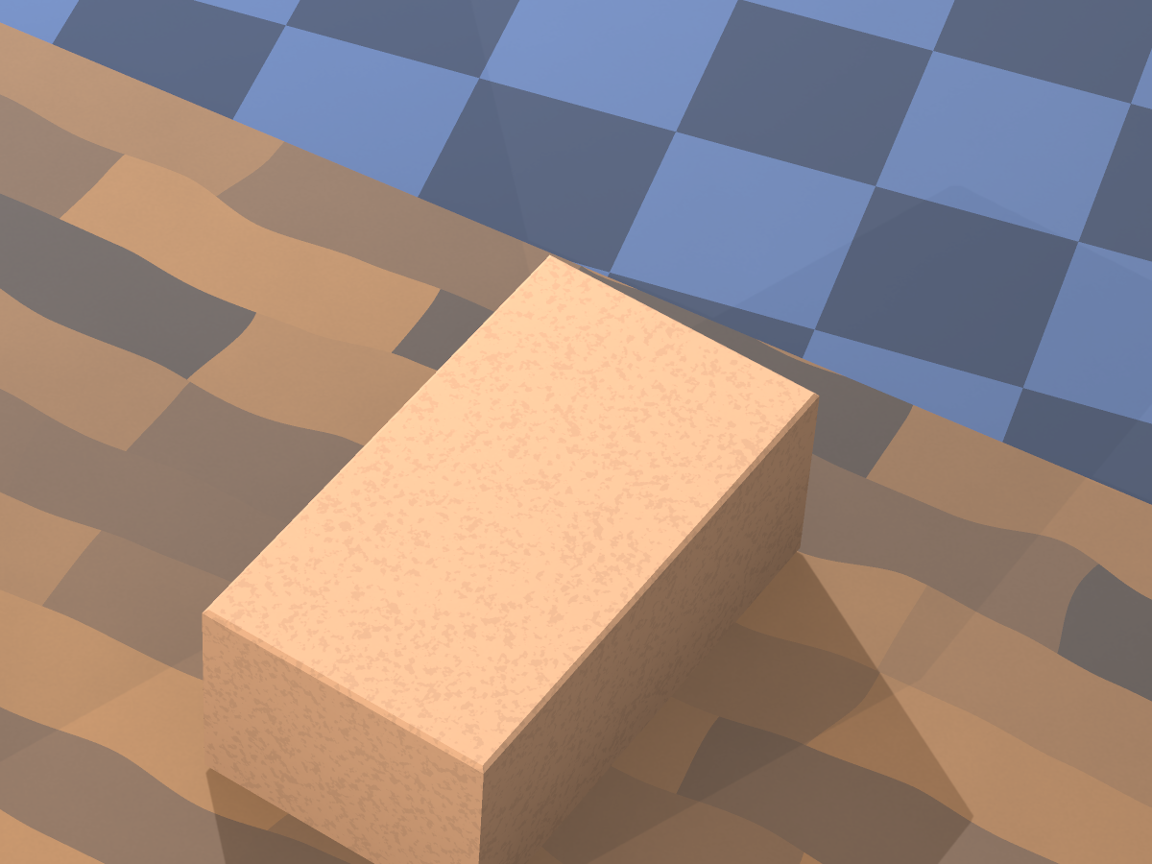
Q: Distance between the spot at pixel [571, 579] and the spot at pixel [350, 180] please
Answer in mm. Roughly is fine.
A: 152 mm
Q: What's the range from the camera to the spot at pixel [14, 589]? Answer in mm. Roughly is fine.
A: 874 mm
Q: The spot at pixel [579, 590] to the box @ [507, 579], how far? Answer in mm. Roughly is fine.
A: 13 mm
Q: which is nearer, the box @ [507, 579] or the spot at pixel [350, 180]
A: The box @ [507, 579]
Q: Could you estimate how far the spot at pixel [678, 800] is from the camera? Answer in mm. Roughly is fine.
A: 849 mm
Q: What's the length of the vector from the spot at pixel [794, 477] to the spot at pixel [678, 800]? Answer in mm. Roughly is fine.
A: 64 mm
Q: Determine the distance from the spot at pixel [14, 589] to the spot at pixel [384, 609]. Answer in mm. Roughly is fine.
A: 90 mm
